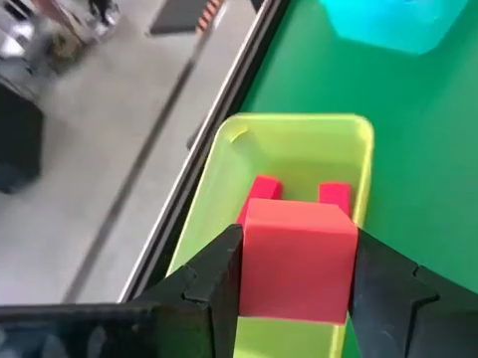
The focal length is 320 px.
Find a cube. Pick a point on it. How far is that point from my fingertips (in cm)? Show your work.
Where the fingertips would meet: at (291, 238), depth ≈ 11.0 cm
Cube: at (300, 233), depth ≈ 8.5 cm
Forward = object depth - fingertip depth = 8.5 - 11.0 = -2.5 cm
Right of the fingertips ≈ 0.0 cm
Down from the fingertips ≈ -0.6 cm
Total distance = √(forward² + right² + down²) = √((-2.5)² + 0.0² + (-0.6)²) = 2.6 cm
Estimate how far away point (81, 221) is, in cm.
166.3
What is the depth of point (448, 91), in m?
0.278
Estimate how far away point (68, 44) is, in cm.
240.4
